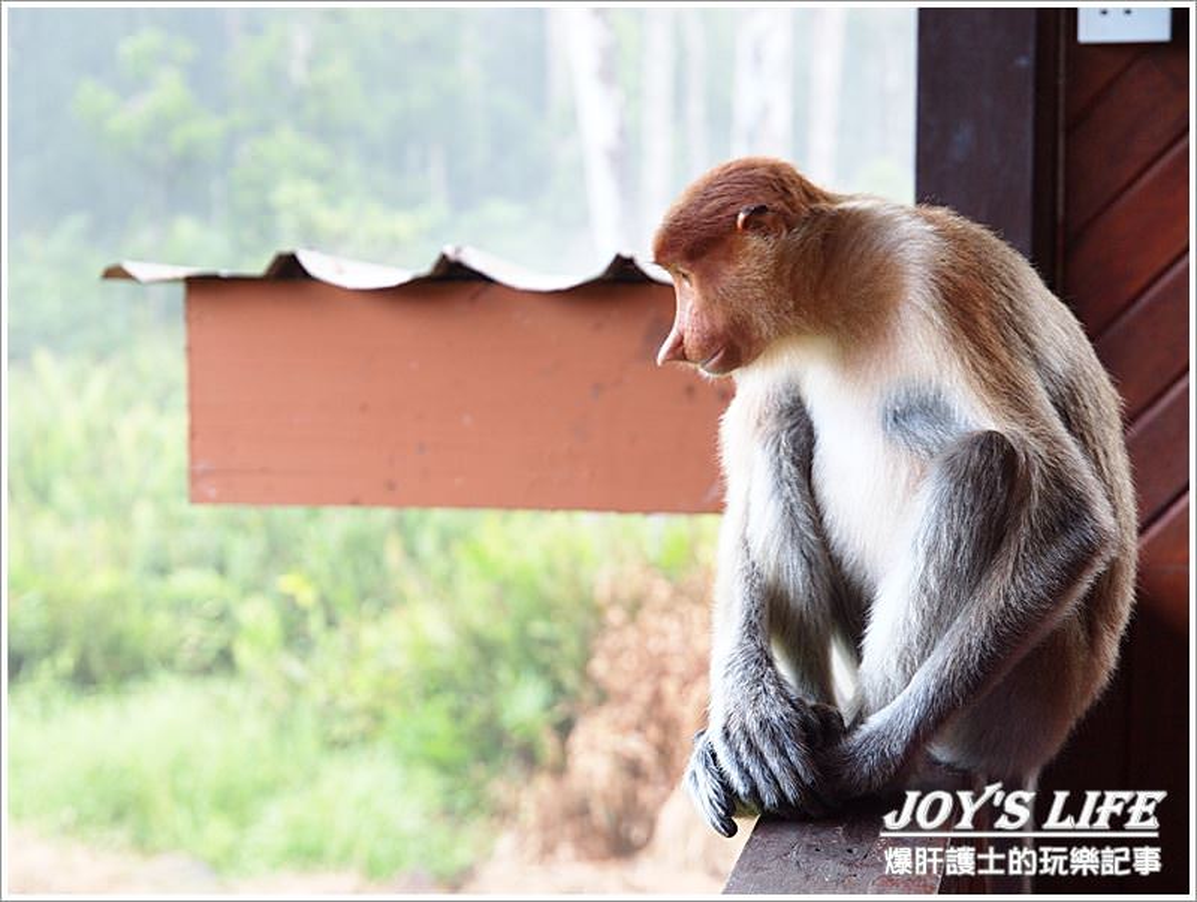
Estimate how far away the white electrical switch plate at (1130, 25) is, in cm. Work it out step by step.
Endpoints: (1076, 25), (1172, 25)
True size ≈ 24.5 cm
Apparent size = 1172 - 1076 = 96 px
Focal length ≈ 1570 px
Depth = focal length · true size / apparent size = 1570 · 24.5 / 96 = 400.7 cm
